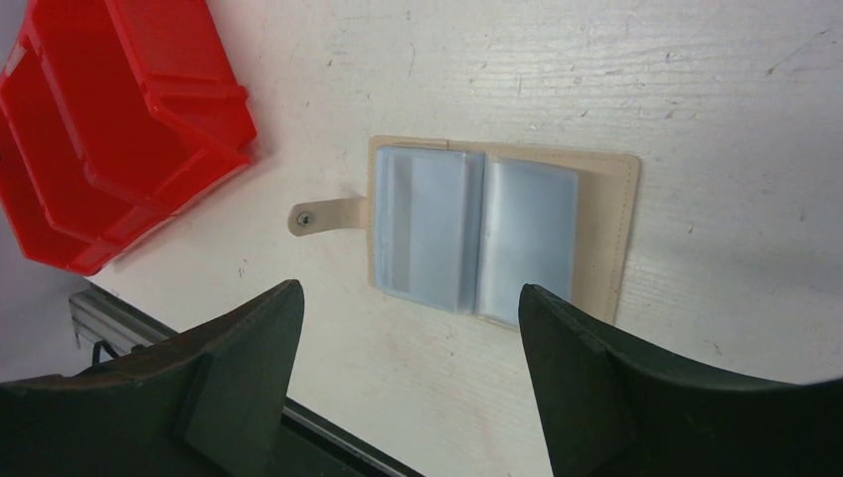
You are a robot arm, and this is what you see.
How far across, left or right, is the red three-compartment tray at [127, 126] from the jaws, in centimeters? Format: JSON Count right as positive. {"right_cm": -24.2}
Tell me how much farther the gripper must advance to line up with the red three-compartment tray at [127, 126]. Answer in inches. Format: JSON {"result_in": 8.8}
